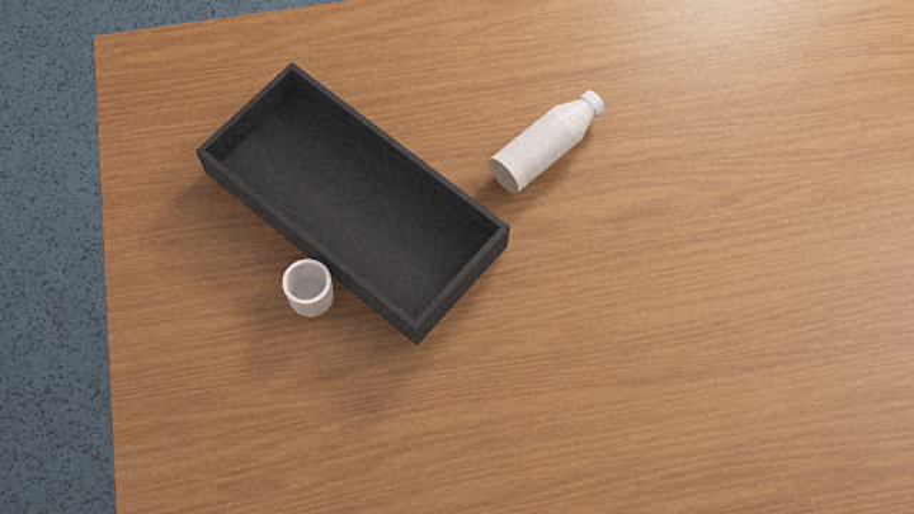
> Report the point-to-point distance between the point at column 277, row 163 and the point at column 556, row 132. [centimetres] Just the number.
32.8
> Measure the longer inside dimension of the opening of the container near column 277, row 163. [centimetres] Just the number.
31.7
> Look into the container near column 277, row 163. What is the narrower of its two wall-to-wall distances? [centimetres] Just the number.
14.3
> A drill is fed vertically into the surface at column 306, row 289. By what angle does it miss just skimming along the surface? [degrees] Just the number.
89
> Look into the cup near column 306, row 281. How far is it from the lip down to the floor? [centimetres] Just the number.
4.0
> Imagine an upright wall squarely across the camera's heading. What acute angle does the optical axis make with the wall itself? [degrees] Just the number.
24
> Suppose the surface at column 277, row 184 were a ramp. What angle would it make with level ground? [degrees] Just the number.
0
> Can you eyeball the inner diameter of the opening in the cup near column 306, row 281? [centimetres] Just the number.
4.3
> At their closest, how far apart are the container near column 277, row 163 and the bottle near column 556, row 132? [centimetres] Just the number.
5.3
